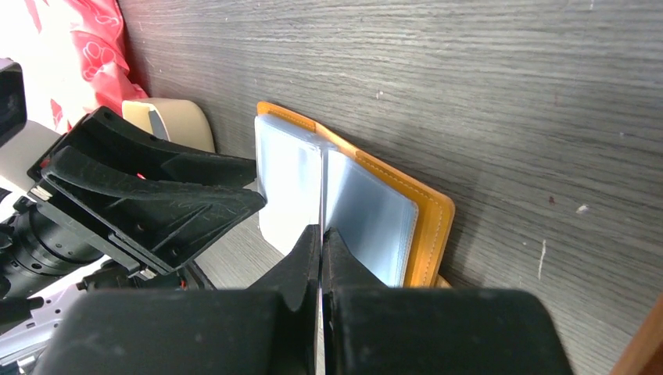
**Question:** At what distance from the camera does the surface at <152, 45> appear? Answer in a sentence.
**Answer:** Its depth is about 15.5 in.

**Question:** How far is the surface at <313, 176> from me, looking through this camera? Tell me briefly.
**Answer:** Roughly 7.5 in from the viewpoint.

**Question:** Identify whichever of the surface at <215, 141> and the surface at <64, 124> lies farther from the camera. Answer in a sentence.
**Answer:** I think the surface at <64, 124>.

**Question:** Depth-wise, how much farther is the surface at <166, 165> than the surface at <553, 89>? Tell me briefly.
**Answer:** Something like 5.6 in.

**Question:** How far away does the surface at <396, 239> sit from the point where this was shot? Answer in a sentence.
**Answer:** The camera is 6.3 in from the surface at <396, 239>.

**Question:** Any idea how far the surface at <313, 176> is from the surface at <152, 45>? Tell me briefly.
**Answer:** approx 12.9 in

